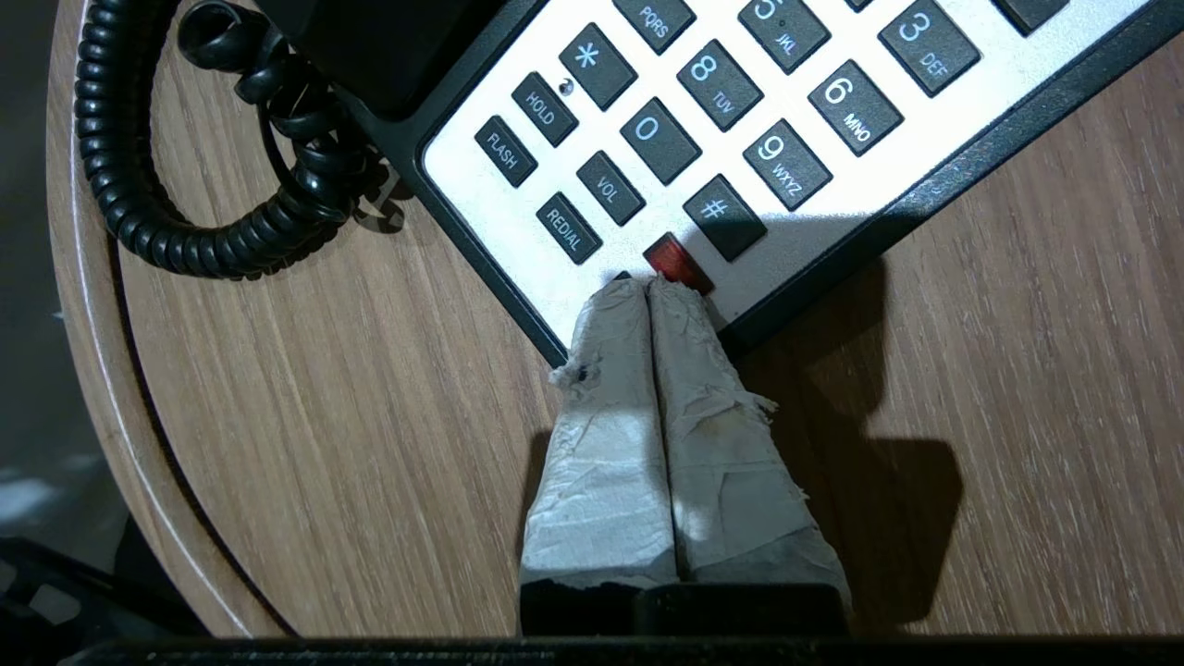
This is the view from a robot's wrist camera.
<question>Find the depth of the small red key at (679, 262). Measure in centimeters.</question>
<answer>roughly 12.3 centimeters</answer>
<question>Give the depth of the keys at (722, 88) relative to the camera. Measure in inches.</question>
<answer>roughly 4.4 inches</answer>
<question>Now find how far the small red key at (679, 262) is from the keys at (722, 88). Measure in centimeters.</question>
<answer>roughly 3.4 centimeters</answer>
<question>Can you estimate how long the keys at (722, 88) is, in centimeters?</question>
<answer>roughly 1.5 centimeters</answer>
